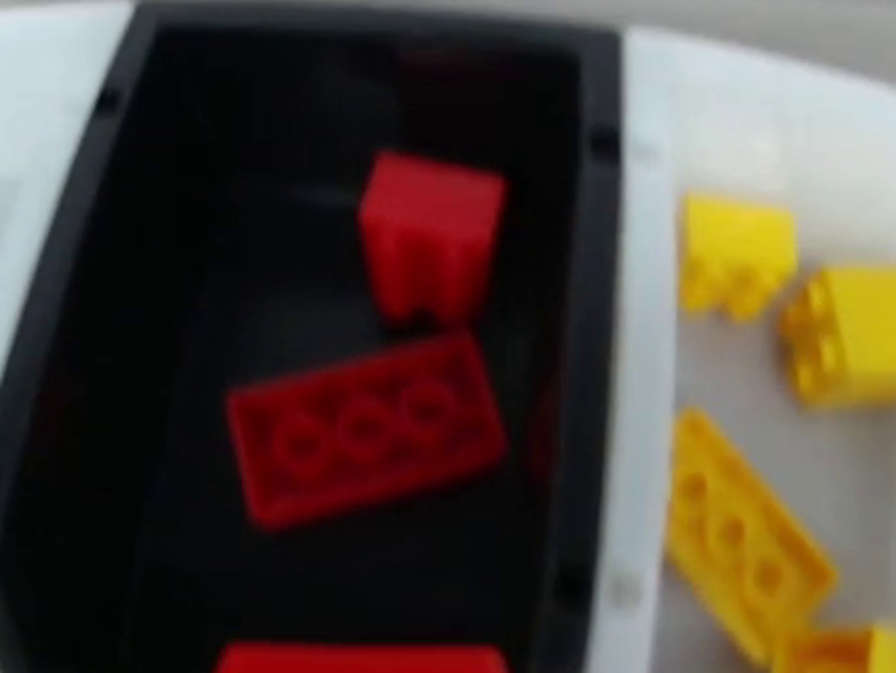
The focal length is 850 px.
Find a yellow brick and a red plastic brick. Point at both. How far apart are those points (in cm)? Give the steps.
Yellow brick: pixel (735, 260), depth ≈ 20.2 cm
Red plastic brick: pixel (357, 434), depth ≈ 21.0 cm
Difference across the image ≈ 10.8 cm
Depth difference = 21.0 - 20.2 = 0.8 cm
Straight-line distance = √(difference across the image² + depth difference²) = √(10.8² + 0.8²) = 10.8 cm
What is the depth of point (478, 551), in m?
0.215
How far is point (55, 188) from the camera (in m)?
0.176
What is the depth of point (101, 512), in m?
0.195
